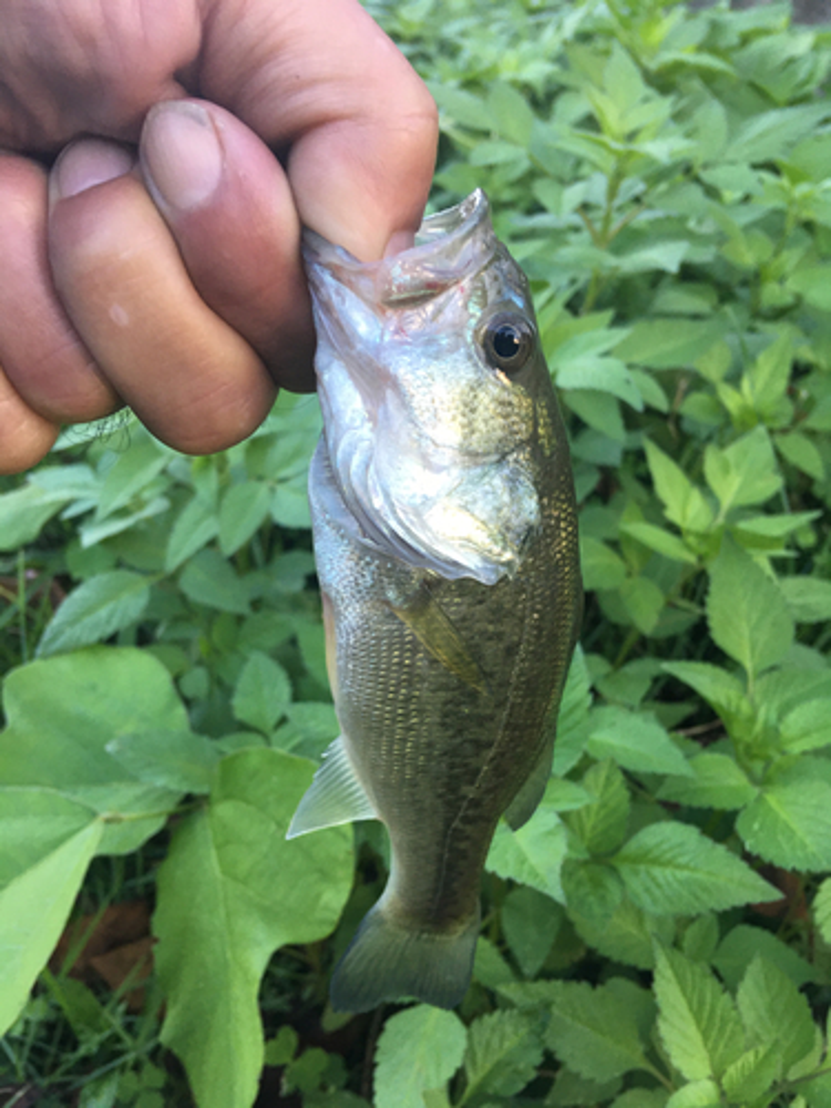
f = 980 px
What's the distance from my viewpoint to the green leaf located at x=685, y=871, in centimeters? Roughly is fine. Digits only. 24
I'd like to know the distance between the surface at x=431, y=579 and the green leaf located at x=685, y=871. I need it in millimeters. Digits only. 104
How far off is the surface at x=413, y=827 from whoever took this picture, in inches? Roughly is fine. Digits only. 9
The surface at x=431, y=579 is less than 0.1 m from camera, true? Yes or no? No
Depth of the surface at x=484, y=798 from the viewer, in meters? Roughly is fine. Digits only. 0.22
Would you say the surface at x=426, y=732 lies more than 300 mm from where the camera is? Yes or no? No
